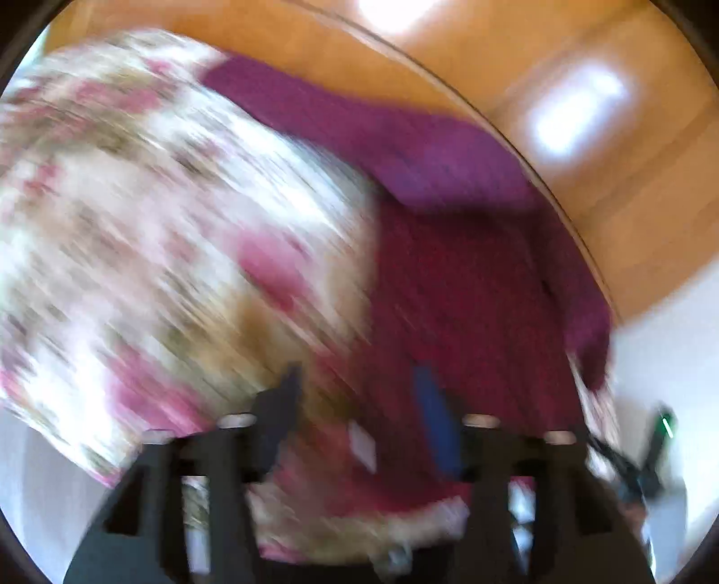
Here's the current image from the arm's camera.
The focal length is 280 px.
**Question:** How far does the camera sit from the surface at (564, 222), in millimetres?
**Answer:** around 554 mm

**Question:** I want to know how far the surface at (484, 453) is from the surface at (286, 181). [millimetres]
**Answer:** around 237 mm

**Question:** Work out whether the surface at (204, 299) or the surface at (245, 422) is the more distant one.
**Answer:** the surface at (204, 299)

**Question:** Next, the distance between the surface at (342, 275) and the surface at (564, 222). [millimetres]
**Answer:** around 683 mm

**Question:** Checking: how far is the surface at (552, 201) from the surface at (245, 422), in millimetres?
**Answer:** around 740 mm

**Question:** Quick one: depth of the surface at (342, 275), in millimetres?
**Answer:** around 201 mm

